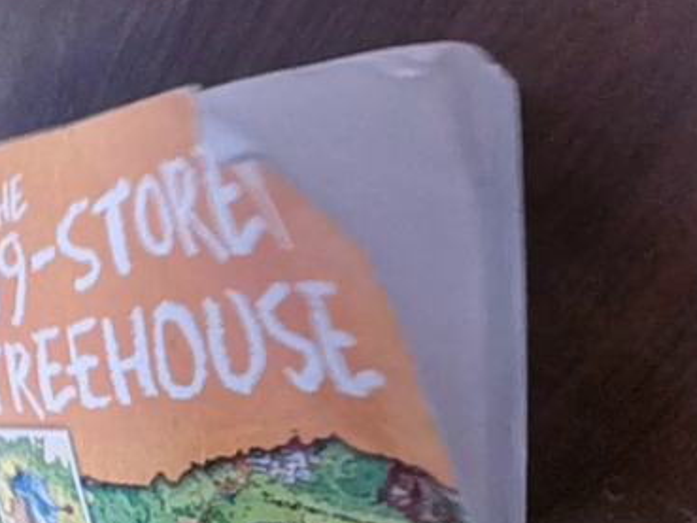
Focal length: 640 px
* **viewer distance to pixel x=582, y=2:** 9.0 cm
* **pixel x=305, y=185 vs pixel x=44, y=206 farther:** pixel x=44, y=206
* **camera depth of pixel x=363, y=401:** 8.6 cm
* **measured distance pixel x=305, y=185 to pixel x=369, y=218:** 1.0 cm
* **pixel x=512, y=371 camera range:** 9.3 cm
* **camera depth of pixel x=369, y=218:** 8.6 cm
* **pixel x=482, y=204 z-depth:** 8.5 cm
